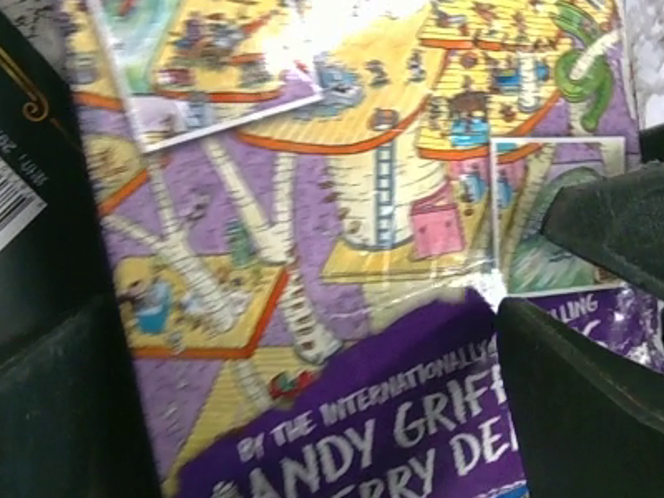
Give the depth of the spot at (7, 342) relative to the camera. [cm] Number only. 11.4
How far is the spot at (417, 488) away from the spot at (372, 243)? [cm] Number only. 5.5
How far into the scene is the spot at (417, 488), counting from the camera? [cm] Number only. 14.2
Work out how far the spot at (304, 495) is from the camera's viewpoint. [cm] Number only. 13.3
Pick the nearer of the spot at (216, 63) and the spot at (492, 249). spot at (216, 63)
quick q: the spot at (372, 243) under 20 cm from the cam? Yep
